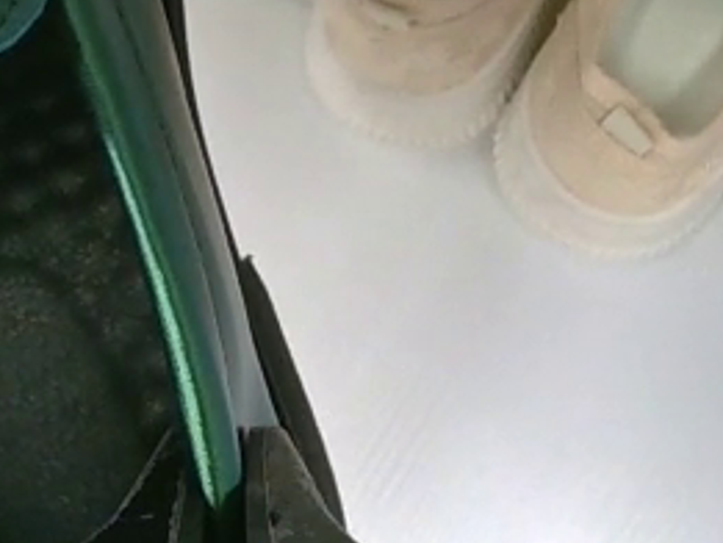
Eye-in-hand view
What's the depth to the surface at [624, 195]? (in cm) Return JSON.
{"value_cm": 35.1}
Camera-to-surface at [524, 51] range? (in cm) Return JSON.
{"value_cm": 38.2}
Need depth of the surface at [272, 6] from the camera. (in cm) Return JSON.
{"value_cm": 45.8}
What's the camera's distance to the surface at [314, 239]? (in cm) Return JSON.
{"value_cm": 44.6}
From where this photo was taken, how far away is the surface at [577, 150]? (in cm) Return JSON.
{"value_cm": 34.8}
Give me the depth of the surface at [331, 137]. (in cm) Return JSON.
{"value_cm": 45.0}
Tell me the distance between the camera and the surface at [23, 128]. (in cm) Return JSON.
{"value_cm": 17.7}
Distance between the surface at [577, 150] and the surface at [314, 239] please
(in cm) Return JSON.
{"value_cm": 13.3}
